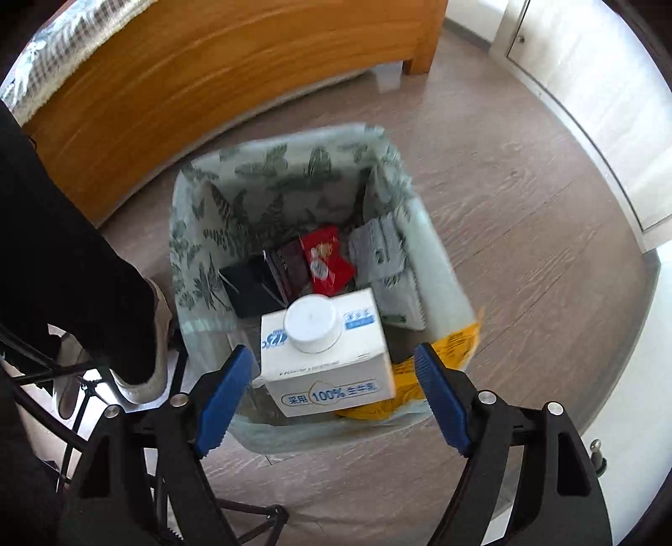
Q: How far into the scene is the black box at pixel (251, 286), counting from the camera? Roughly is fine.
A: 254 mm
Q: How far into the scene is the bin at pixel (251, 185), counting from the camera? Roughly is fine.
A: 249 mm
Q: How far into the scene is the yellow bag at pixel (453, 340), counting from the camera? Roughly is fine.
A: 153 mm
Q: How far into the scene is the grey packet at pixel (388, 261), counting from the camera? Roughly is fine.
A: 245 mm
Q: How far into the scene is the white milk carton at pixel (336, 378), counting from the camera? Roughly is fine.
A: 130 mm
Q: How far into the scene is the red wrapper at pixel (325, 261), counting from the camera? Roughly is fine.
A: 366 mm
